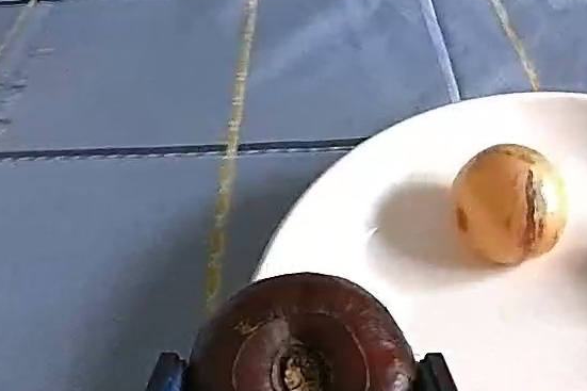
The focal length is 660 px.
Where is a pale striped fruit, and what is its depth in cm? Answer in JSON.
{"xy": [509, 204], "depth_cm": 22.0}
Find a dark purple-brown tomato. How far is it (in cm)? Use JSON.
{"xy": [304, 377], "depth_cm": 11.4}
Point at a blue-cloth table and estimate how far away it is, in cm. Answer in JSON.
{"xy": [46, 246], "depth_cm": 25.7}
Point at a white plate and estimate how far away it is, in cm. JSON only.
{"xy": [579, 140], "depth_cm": 26.3}
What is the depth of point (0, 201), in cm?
27.6
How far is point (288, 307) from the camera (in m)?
0.120
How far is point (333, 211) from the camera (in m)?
0.225
